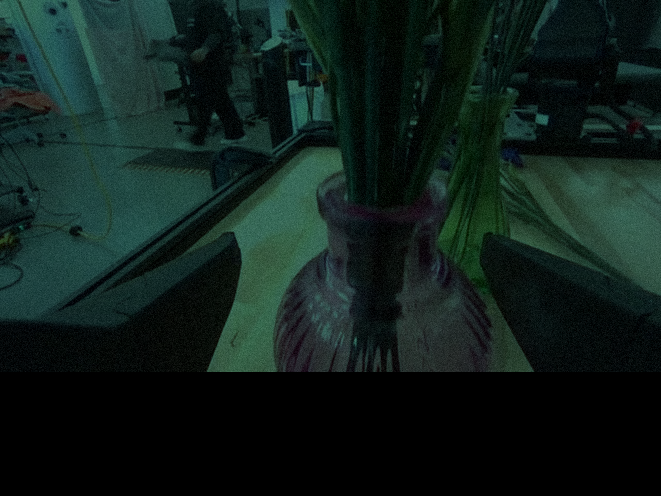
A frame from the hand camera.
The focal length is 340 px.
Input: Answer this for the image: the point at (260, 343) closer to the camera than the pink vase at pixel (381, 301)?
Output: No.
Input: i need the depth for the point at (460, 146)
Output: 20.8 cm.
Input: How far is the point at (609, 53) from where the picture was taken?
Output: 39.0 cm.
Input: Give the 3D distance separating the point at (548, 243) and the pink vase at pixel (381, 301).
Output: 23.1 cm.
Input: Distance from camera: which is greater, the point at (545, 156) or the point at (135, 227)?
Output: The point at (135, 227).
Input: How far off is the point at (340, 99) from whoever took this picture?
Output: 8.5 cm.
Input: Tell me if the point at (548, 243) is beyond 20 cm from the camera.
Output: Yes.
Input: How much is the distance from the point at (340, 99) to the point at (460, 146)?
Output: 14.6 cm.
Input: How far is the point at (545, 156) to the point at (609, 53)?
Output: 13.5 cm.
